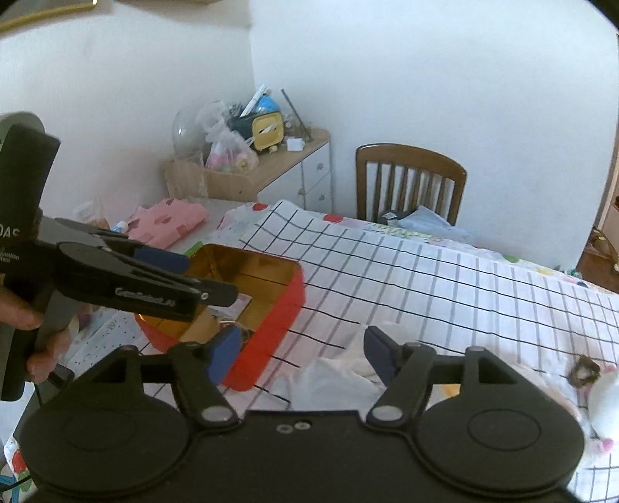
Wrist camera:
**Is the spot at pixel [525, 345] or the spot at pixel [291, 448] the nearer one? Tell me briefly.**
The spot at pixel [291, 448], it seems.

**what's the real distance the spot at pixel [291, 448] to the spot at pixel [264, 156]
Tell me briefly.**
I get 100.9 cm.

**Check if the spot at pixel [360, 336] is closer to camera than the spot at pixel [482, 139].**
Yes.

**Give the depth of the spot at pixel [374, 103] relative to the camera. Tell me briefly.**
I'd estimate 99.7 cm.

